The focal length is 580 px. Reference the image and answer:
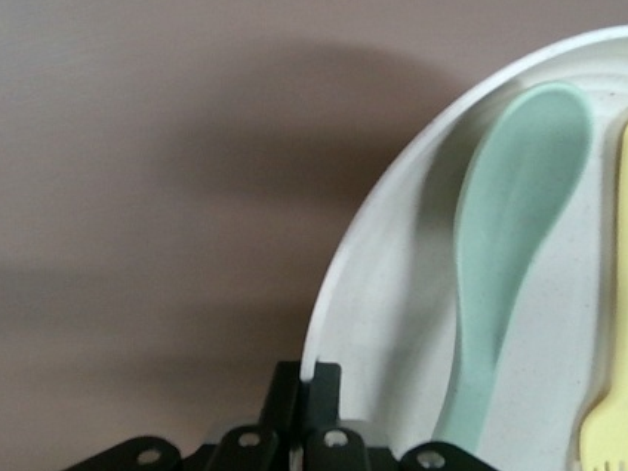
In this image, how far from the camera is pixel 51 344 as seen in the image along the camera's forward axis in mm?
239

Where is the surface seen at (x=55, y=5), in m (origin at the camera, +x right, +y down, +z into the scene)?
(-0.095, -0.085, 0.211)

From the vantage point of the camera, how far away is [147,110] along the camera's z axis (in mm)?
225

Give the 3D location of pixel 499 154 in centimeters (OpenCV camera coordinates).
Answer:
(5.1, -2.2, 15.4)

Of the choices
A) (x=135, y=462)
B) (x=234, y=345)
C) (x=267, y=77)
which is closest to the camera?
(x=135, y=462)

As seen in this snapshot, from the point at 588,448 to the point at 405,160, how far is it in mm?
139

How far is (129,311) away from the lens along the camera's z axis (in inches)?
9.52

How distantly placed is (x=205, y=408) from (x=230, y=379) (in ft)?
0.054

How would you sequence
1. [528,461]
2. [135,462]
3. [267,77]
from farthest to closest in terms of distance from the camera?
[267,77]
[528,461]
[135,462]

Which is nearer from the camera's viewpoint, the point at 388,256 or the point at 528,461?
the point at 388,256

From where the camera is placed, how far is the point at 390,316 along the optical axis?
17.0 centimetres

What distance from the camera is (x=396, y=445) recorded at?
0.181 m

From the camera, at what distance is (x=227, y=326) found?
251 mm

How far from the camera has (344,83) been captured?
9.36 inches

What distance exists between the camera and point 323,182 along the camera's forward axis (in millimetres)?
245

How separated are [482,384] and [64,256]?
0.539 feet

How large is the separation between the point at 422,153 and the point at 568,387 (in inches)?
4.44

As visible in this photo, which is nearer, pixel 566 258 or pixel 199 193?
pixel 566 258

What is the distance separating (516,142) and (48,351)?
19.7 cm

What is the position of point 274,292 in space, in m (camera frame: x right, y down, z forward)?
(-0.017, 0.024, 0.252)

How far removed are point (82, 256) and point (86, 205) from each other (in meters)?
0.021

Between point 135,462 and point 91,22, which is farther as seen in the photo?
point 91,22

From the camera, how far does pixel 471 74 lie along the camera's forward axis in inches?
9.74
